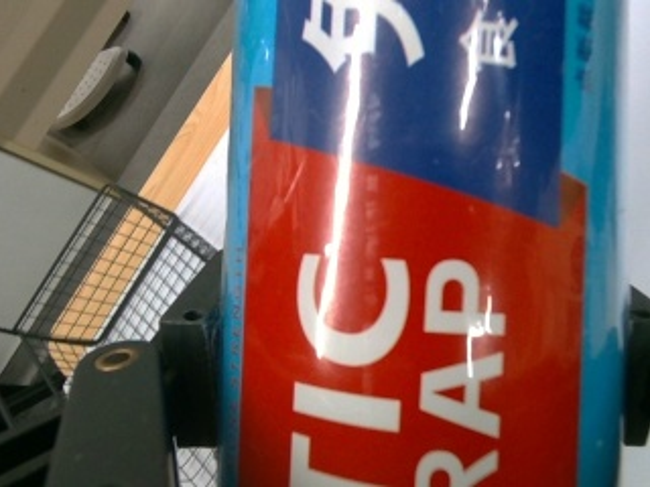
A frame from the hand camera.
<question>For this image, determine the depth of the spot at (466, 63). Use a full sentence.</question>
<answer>The distance from the camera to the spot at (466, 63) is 0.055 meters.</answer>
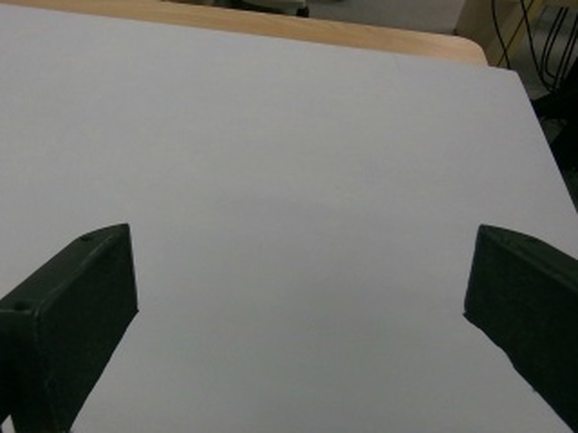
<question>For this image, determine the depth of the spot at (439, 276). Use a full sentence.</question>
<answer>The distance from the camera to the spot at (439, 276) is 0.193 meters.</answer>
